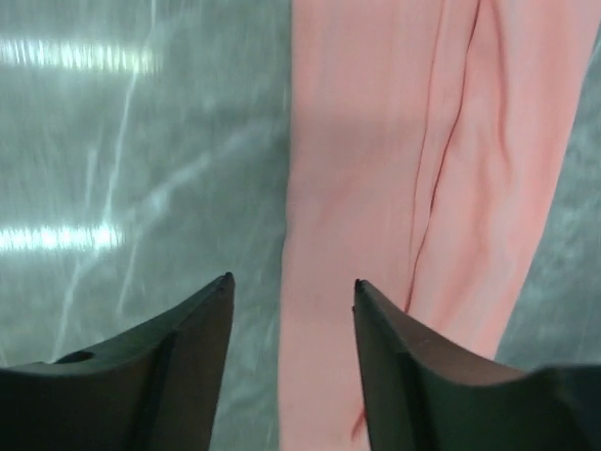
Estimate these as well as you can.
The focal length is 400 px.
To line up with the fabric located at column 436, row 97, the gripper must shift right.
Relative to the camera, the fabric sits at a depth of 27.8 centimetres.
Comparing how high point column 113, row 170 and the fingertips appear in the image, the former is higher.
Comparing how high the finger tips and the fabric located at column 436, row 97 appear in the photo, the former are lower.
